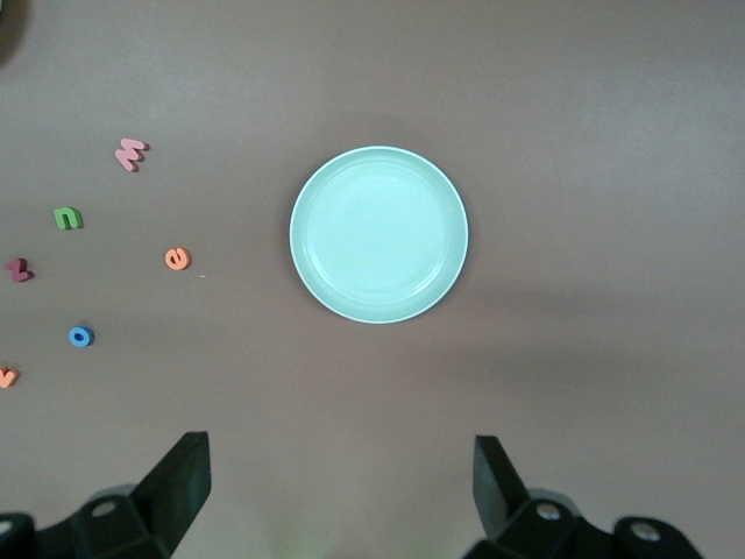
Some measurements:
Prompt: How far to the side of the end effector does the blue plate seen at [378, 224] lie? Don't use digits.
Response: right: two centimetres

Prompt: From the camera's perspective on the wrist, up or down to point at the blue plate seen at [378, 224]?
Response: up

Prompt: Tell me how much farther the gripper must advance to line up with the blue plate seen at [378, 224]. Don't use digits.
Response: thirty-seven centimetres

